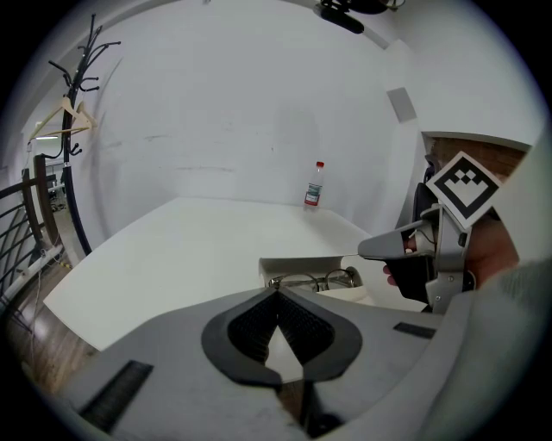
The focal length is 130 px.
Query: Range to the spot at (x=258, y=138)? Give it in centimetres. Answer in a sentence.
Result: Its depth is about 53.6cm.
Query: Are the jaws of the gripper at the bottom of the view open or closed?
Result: The gripper's jaws look closed or nearly closed, with their tips meeting.
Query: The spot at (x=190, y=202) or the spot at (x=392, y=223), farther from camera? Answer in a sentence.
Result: I'd go with the spot at (x=392, y=223).
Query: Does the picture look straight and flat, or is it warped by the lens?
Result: It is warped by a wide fisheye lens, with dark rounded corners around the view.
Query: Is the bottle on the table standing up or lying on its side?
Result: The bottle is standing upright.
